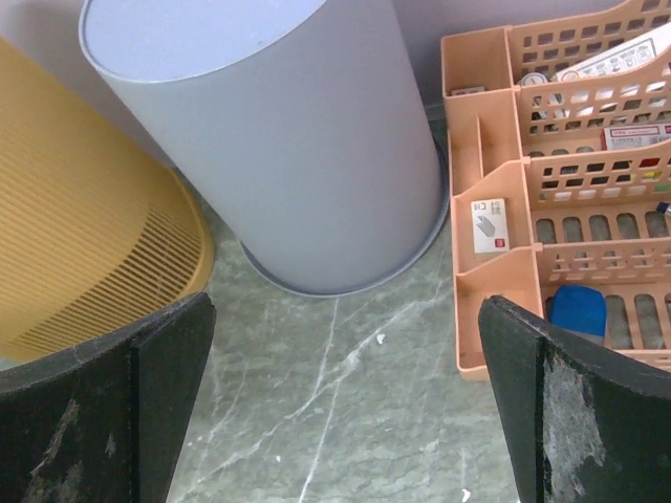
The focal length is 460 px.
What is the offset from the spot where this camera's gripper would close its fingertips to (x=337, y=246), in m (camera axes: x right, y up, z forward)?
(-0.001, 0.022, 0.246)

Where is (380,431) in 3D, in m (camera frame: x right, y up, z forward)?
(0.039, -0.157, 0.394)

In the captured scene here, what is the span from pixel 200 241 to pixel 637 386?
1.610ft

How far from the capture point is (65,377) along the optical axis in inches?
3.20

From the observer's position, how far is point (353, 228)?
381mm

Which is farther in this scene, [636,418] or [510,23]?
[510,23]

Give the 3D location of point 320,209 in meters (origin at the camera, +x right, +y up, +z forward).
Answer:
(-0.011, 0.033, 0.351)

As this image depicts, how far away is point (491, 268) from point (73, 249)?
35.1 cm

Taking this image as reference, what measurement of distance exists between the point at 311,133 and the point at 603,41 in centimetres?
33.8

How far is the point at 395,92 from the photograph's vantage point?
1.071 feet

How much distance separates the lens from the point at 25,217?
0.360m

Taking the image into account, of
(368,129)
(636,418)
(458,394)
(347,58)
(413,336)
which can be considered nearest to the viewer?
(636,418)

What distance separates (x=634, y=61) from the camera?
391 millimetres

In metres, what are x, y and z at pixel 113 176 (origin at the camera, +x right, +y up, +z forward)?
(-0.197, 0.067, 0.416)

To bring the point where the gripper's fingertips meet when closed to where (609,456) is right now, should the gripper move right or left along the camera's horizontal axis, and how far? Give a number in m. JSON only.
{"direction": "right", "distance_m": 0.040}

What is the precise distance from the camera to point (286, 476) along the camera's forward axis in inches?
15.85

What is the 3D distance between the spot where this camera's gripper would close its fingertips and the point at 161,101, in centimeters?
18.3

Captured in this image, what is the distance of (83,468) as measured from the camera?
0.276 feet

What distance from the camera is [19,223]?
360 mm

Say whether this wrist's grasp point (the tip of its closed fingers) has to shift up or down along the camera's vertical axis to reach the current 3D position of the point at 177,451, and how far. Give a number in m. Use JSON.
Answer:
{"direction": "down", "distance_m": 0.036}

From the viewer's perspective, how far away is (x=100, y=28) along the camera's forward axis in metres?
0.294

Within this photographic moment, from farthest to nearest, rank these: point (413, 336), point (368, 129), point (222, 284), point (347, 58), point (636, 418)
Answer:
point (222, 284) → point (413, 336) → point (368, 129) → point (347, 58) → point (636, 418)

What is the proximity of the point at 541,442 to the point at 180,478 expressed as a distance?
421 mm

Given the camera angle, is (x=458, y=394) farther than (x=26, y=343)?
No

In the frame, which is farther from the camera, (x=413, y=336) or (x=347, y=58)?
(x=413, y=336)

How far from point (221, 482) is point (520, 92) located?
1.452 feet

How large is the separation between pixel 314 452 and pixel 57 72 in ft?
1.597
